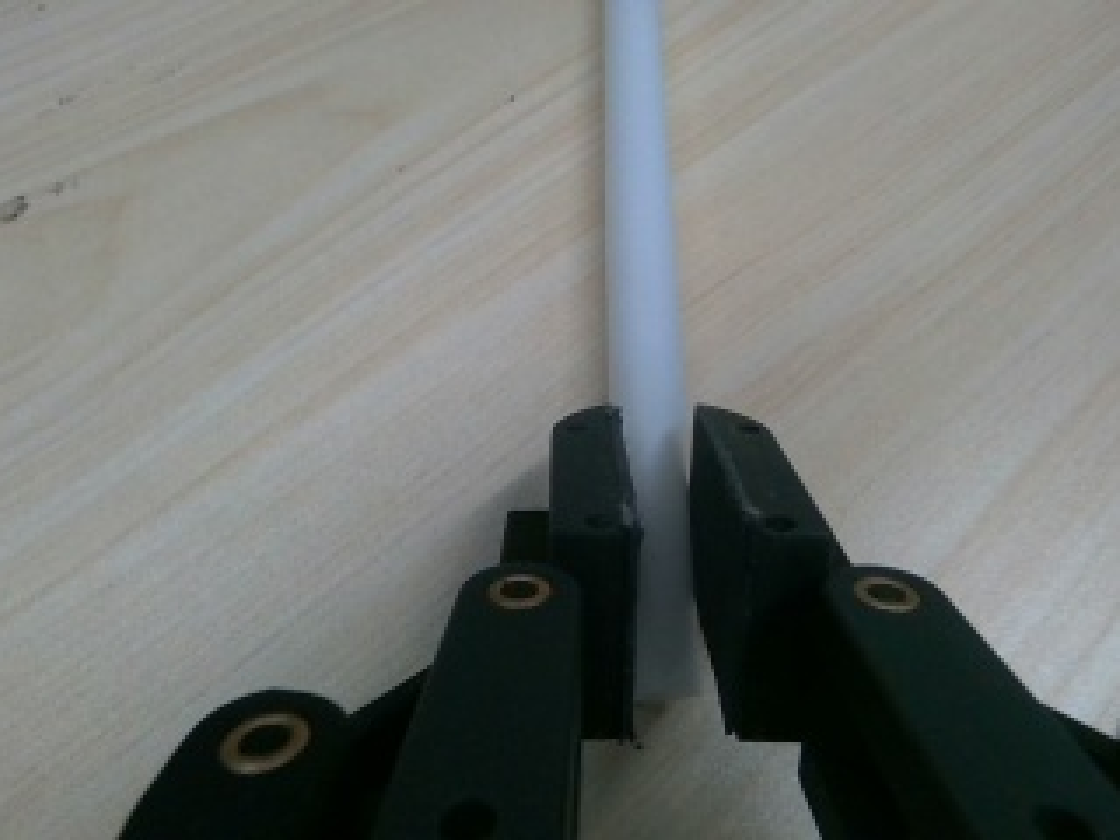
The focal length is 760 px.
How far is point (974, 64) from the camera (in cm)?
17.2
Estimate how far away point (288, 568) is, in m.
0.115
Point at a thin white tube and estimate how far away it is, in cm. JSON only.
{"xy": [645, 369], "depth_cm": 11.1}
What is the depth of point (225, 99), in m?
0.161
